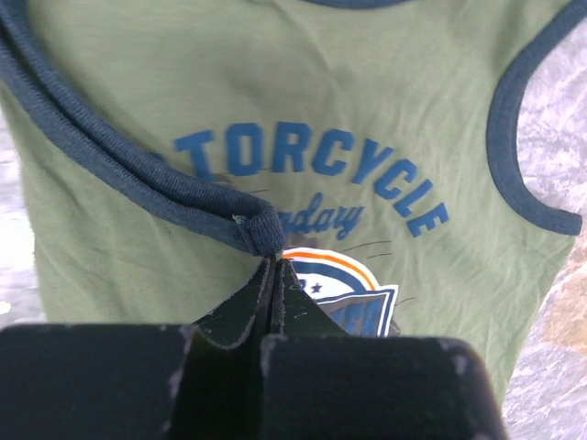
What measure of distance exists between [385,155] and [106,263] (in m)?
0.16

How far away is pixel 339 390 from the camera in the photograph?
30 mm

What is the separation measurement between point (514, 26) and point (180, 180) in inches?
8.44

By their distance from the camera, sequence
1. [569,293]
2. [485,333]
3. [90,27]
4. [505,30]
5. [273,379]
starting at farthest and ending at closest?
[569,293]
[485,333]
[505,30]
[90,27]
[273,379]

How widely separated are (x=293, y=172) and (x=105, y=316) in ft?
0.41

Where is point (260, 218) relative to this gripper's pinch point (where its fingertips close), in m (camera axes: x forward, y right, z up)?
(0.021, -0.009, 0.019)

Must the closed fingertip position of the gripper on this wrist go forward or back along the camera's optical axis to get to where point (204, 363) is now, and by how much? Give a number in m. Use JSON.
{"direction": "back", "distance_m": 0.108}

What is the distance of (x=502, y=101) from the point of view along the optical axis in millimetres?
228

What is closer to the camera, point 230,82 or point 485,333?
point 230,82

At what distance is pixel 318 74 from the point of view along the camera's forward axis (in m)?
0.18

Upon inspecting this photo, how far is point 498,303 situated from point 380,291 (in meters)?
0.13

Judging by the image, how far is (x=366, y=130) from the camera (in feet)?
0.67

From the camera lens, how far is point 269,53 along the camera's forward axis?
17.1cm

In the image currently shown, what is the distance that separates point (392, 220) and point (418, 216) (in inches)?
0.82

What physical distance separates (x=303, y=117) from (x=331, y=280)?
0.10 m

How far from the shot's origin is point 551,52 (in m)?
0.24

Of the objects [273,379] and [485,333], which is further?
[485,333]

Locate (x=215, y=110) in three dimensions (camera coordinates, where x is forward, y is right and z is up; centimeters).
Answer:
(17.1, -3.7, 5.3)

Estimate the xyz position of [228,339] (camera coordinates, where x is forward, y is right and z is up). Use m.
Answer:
(0.069, -0.012, -0.023)

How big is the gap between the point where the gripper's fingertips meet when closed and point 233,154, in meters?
0.07

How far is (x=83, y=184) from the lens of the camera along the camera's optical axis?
16.1 centimetres

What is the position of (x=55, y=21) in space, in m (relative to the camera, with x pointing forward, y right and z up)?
(0.140, -0.093, 0.079)

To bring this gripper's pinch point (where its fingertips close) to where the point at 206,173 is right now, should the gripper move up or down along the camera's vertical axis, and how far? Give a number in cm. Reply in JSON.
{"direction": "up", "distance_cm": 4.2}

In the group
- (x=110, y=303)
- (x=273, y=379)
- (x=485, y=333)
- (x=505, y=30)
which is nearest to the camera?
(x=273, y=379)

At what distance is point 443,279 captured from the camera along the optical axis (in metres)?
0.27

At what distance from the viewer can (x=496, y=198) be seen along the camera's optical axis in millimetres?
263
